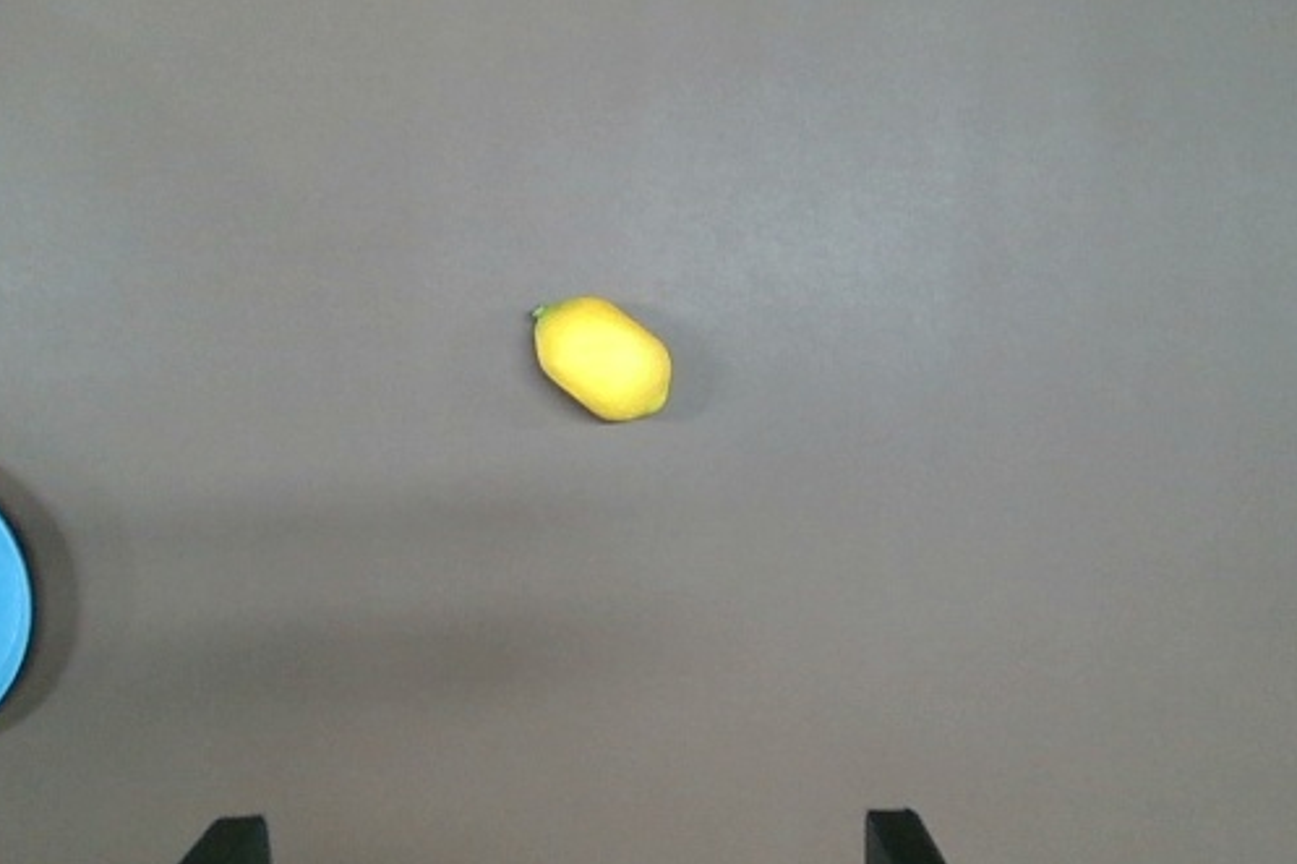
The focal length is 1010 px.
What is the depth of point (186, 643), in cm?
64.0
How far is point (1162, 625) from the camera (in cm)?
64.7
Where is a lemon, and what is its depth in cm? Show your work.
Location: (611, 364)
Endpoints: (536, 308), (663, 403)
Apparent size = √((663 - 536)² + (403 - 308)²) = 159 px
True size ≈ 9.5 cm
Depth = focal length · true size / apparent size = 1010 · 9.5 / 159 = 60.3 cm
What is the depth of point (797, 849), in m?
0.66
